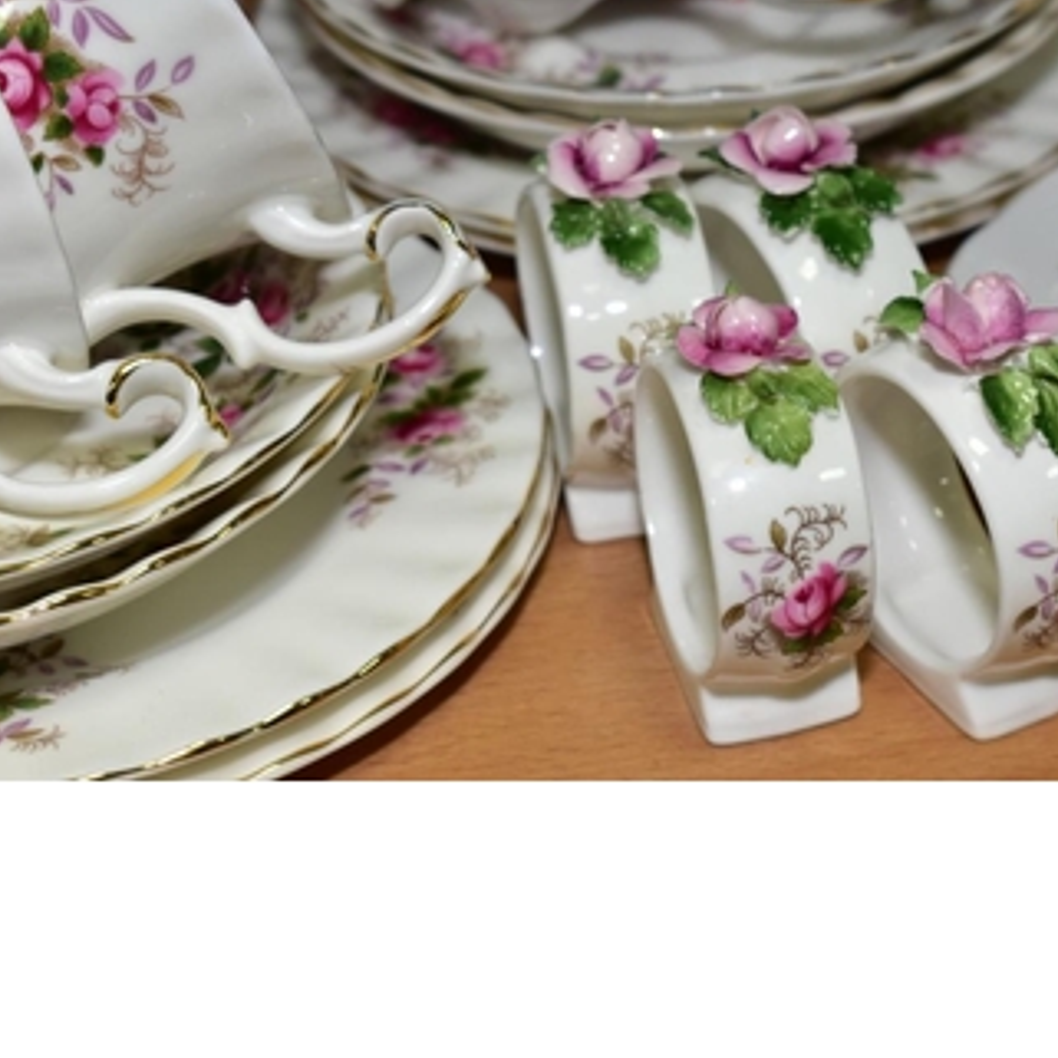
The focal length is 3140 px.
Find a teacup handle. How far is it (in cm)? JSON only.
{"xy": [314, 245], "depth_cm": 43.9}
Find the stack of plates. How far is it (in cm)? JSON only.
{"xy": [706, 80], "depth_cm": 52.5}
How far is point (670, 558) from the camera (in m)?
0.448
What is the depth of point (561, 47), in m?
0.535
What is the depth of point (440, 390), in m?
0.469
